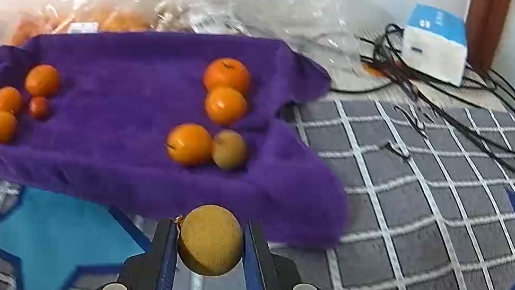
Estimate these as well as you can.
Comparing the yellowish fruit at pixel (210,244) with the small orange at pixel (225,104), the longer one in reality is the small orange.
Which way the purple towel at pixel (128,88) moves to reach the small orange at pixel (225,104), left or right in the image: right.
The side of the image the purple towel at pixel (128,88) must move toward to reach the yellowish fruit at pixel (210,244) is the right.
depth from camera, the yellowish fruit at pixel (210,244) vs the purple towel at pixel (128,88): closer
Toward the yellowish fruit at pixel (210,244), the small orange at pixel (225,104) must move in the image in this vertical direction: down.
